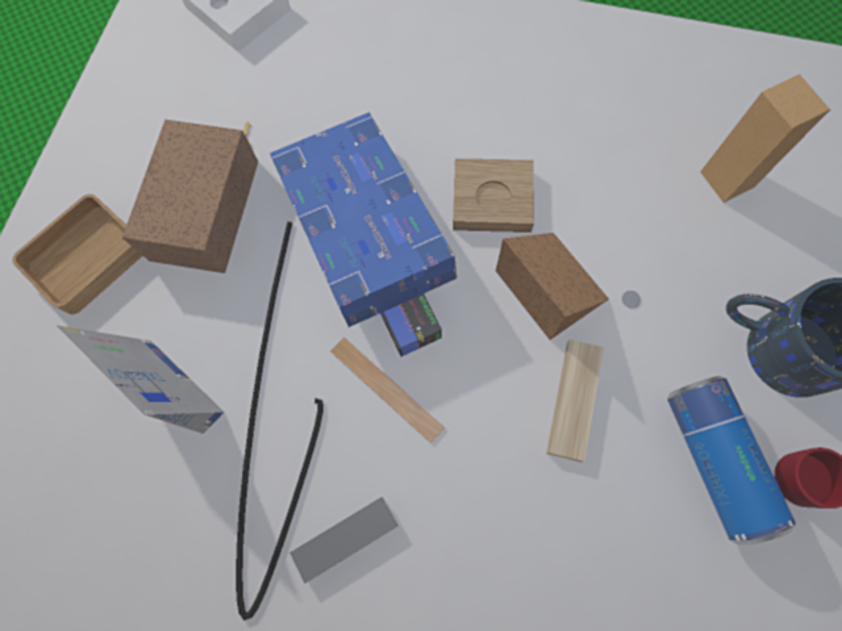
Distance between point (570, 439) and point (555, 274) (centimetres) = 15.1
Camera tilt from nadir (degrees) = 18
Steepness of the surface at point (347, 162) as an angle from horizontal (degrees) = 10
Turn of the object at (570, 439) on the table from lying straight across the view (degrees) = 76
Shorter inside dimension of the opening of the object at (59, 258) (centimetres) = 7.5
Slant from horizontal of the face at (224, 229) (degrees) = 90
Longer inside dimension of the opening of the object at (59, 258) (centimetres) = 9.6
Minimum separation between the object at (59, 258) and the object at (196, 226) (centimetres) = 0.7
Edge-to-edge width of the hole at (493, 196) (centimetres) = 3.6
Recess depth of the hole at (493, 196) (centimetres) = 0.4
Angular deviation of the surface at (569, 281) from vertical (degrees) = 44
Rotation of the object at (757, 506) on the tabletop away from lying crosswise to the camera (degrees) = 73
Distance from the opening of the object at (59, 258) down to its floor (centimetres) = 2.1
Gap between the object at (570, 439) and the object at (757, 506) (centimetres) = 6.1
